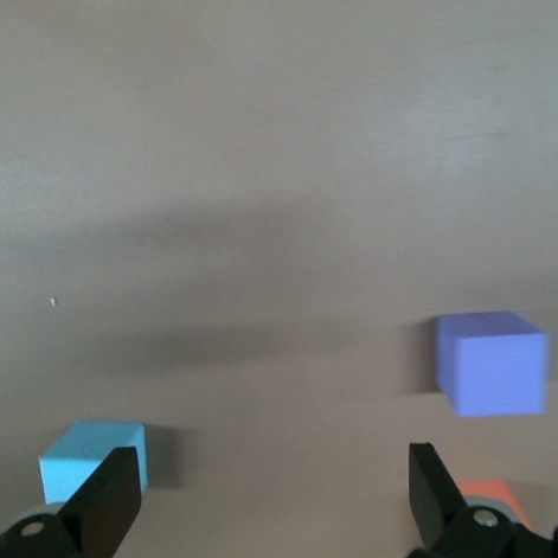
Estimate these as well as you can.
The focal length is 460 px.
Which is the closer of the two, the purple block @ (491,361) or the orange block @ (498,495)?
=> The purple block
Determine the distance from the orange block @ (498,495) to the purple block @ (491,361).
=> 15.3 centimetres
Determine whether the purple block @ (491,361) is narrower than 10 centimetres.
=> Yes
